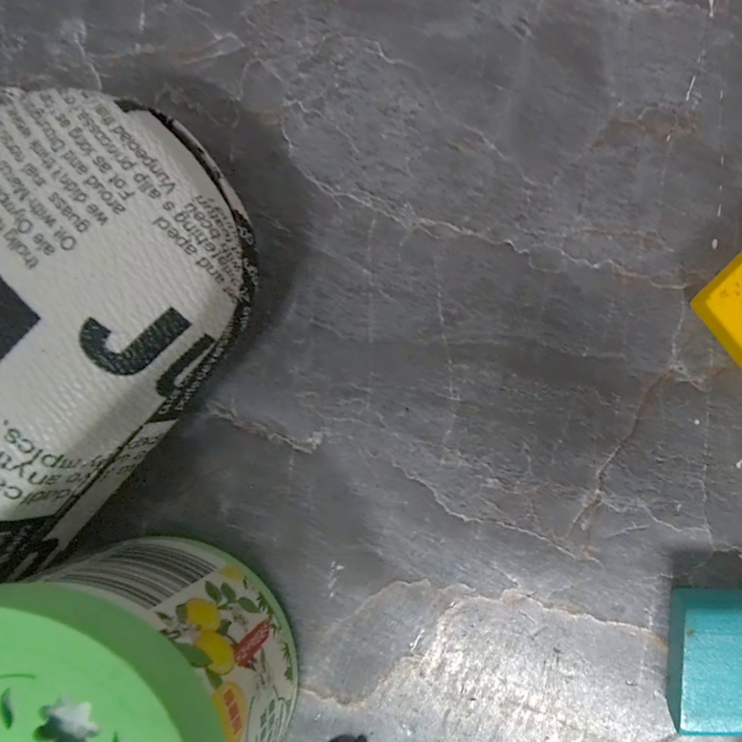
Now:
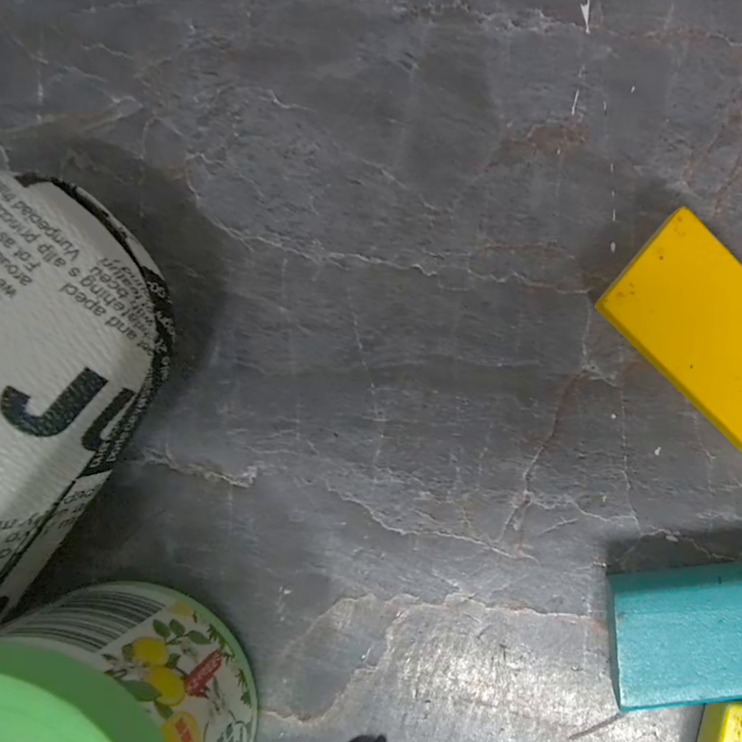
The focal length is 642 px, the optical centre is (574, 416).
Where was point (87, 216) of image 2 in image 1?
[183, 150]
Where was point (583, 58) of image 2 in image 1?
[703, 43]
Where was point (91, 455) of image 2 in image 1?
[161, 400]
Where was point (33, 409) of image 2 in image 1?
[113, 344]
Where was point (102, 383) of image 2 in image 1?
[185, 326]
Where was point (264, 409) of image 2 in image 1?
[335, 373]
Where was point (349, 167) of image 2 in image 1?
[449, 131]
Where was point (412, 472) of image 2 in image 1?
[481, 456]
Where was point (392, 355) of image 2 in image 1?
[474, 332]
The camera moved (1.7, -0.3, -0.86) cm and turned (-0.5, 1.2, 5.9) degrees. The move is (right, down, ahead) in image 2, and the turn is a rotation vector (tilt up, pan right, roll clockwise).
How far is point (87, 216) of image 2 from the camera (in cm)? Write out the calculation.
Match in image 1: (183, 150)
Lens distortion: small, but non-square pixels can throw off triangulation
Depth ~ 13.5 cm
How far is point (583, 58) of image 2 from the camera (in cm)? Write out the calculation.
Match in image 1: (703, 43)
Lens distortion: small, but non-square pixels can throw off triangulation
Depth ~ 16.3 cm
